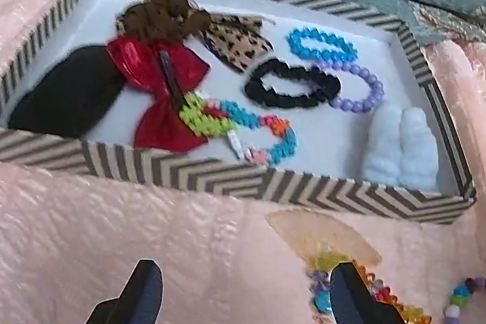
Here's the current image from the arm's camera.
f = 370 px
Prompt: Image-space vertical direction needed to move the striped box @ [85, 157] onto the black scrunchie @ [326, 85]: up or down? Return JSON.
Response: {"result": "up"}

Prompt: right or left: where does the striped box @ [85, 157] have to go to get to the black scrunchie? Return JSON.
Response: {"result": "right"}

